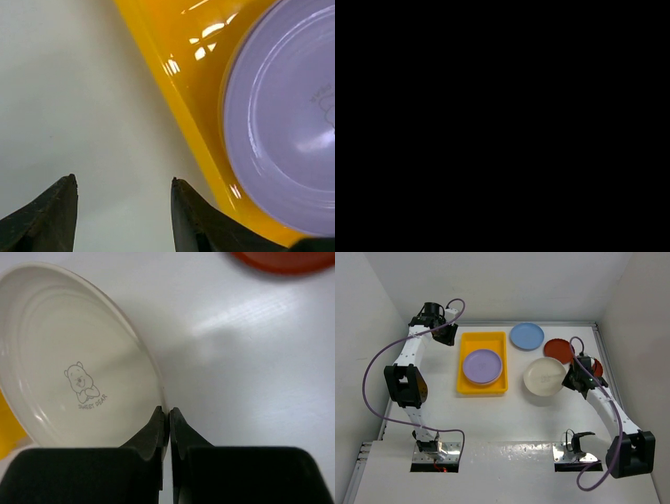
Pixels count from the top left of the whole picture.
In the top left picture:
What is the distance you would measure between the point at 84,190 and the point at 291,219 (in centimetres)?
18.5

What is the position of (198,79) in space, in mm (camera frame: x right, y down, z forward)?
(27, -40, 309)

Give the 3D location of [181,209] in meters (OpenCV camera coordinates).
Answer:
(0.004, 0.026, 0.108)

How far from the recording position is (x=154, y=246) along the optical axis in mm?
343

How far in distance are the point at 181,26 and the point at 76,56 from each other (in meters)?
0.095

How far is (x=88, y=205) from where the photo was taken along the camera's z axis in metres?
0.333

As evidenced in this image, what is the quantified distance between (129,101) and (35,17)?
109mm

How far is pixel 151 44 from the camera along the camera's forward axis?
24.7 centimetres

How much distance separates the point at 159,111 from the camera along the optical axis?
0.316 m

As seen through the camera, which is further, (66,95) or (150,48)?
(66,95)

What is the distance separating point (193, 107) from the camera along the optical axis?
1.025 ft

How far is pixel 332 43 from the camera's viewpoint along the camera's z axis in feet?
0.862

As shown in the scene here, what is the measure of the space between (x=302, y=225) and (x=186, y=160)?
11.1cm

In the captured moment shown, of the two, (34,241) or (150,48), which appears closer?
(34,241)

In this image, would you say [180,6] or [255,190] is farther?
[180,6]

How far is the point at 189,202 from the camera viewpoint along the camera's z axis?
109 millimetres

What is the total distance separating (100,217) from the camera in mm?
336
